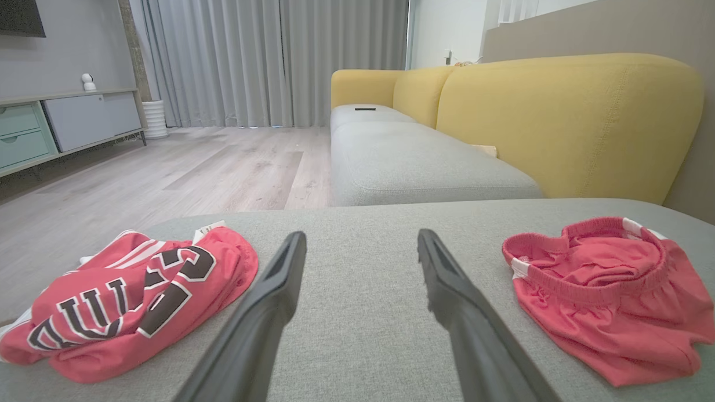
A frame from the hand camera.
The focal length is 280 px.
[INFO] the spot at (310, 366) depth from viewpoint: 0.2 m.
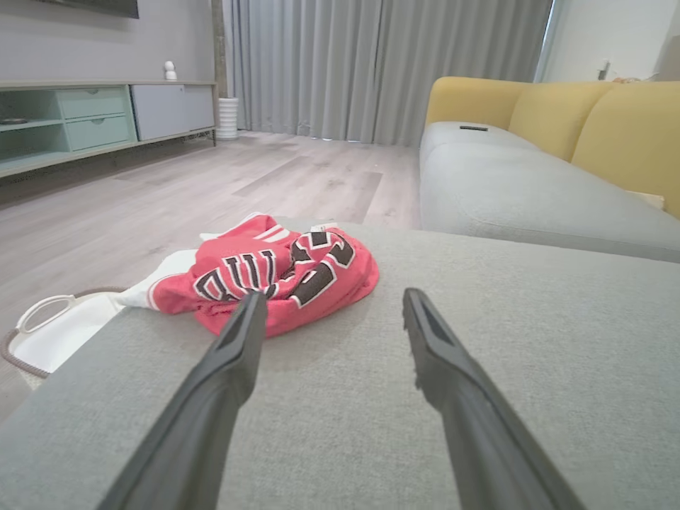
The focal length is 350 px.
[INFO] the spot at (384, 137) depth from viewpoint: 3.8 m.
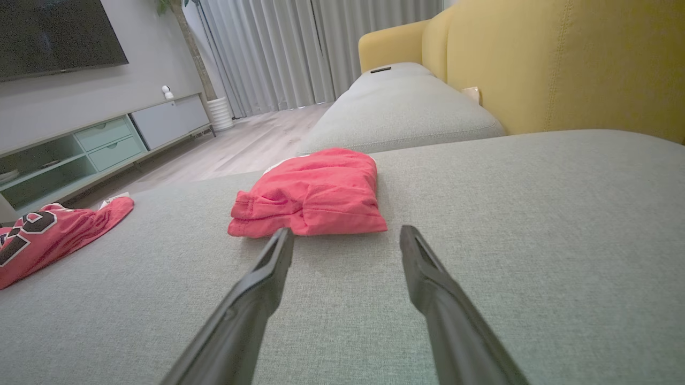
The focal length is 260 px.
[INFO] the spot at (92, 80) depth from viewpoint: 2.1 m.
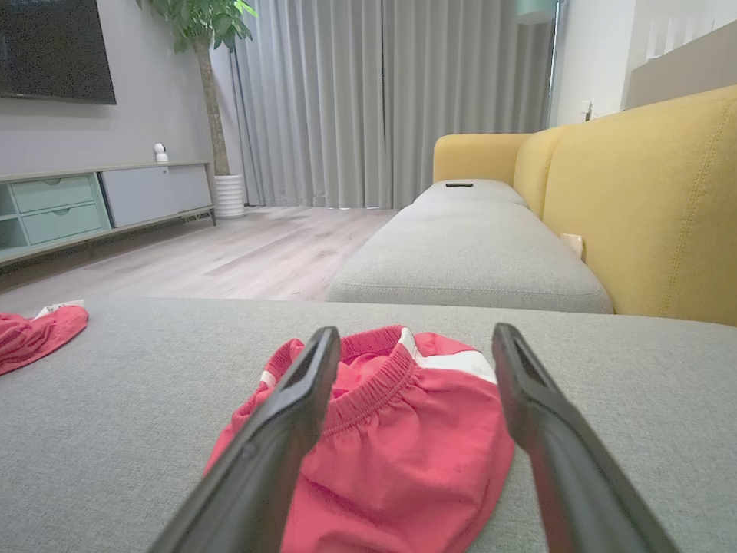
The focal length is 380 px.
[INFO] the spot at (103, 128) depth from viewpoint: 2.8 m.
